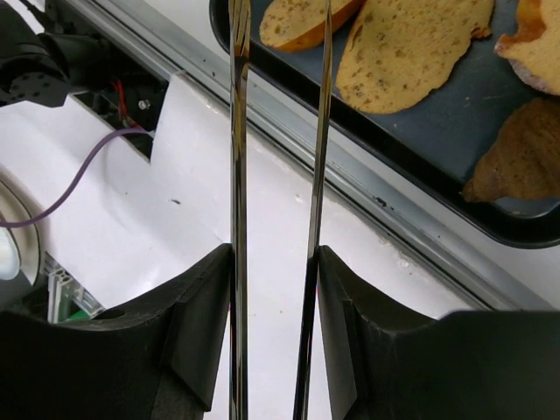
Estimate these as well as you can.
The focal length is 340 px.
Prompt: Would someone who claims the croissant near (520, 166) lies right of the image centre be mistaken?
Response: No

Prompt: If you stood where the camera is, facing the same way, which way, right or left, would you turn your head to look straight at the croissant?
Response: Right

